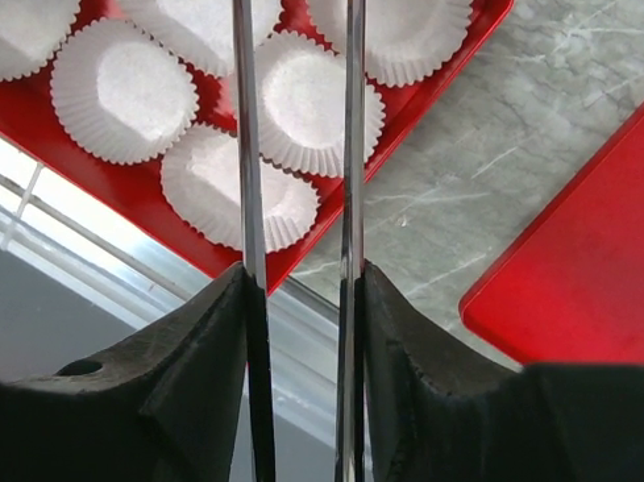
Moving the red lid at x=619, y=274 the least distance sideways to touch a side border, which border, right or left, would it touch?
Right
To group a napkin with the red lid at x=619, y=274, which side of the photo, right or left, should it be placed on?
Right
